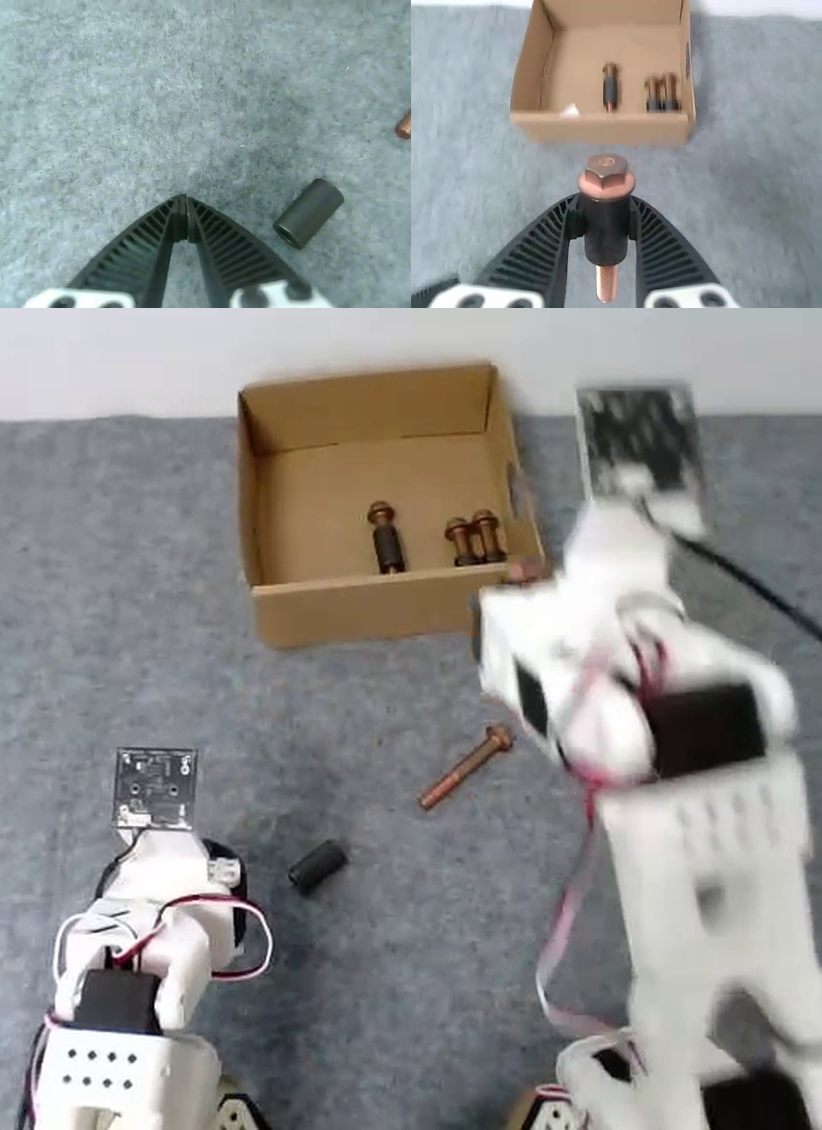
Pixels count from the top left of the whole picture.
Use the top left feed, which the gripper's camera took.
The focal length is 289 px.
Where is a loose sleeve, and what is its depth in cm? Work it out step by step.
Pixel: (308, 214)
Opposite edges: (284, 239), (333, 185)
Span in the image = sqrt((333 - 284)^2 + (239 - 185)^2) = 73 px
Physical span ≈ 3.6 cm
Depth = focal length * physical span / span in the image = 289 * 3.6 / 73 = 14.3 cm
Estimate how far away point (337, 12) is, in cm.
19.6
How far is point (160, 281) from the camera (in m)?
0.10
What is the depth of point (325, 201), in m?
0.14
